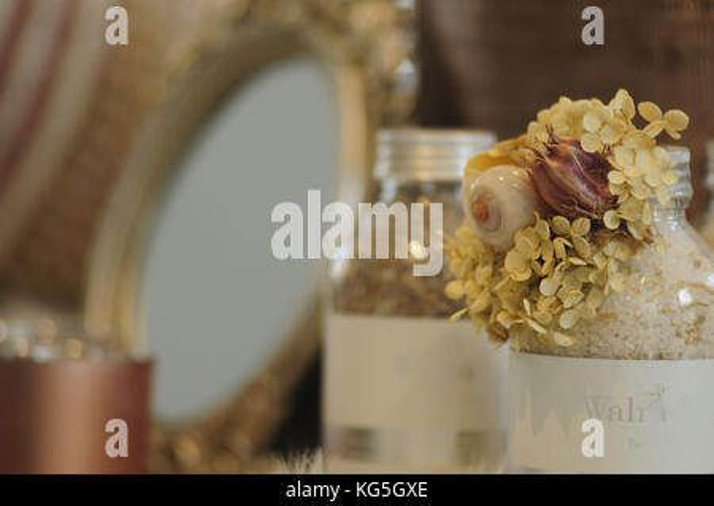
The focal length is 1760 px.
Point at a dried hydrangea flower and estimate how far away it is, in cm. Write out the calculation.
Pixel: (576, 224)
Opposite edges: (491, 338), (643, 103)
Span in pixels = √((643 − 491)² + (338 − 103)²) = 280 px
Actual span ≈ 9.2 cm
Depth = focal length × actual span / span in pixels = 1760 × 9.2 / 280 = 57.8 cm
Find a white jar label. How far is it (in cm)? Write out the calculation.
Pixel: (411, 389)
Opposite edges: (324, 376), (505, 403)
Span in pixels = √((505 − 324)² + (403 − 376)²) = 183 px
Actual span ≈ 7.0 cm
Depth = focal length × actual span / span in pixels = 1760 × 7.0 / 183 = 67.3 cm
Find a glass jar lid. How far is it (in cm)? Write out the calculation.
Pixel: (427, 153)
Opposite edges: (376, 159), (494, 143)
Span in pixels = √((494 − 376)² + (159 − 143)²) = 119 px
Actual span ≈ 4.7 cm
Depth = focal length × actual span / span in pixels = 1760 × 4.7 / 119 = 69.5 cm
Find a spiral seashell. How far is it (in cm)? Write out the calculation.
Pixel: (500, 203)
Opposite edges: (497, 249), (502, 165)
Span in pixels = √((502 − 497)² + (249 − 165)²) = 84 px
Actual span ≈ 2.8 cm
Depth = focal length × actual span / span in pixels = 1760 × 2.8 / 84 = 58.7 cm
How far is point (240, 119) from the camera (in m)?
0.90
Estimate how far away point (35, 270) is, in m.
1.14
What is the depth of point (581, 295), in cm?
57.6
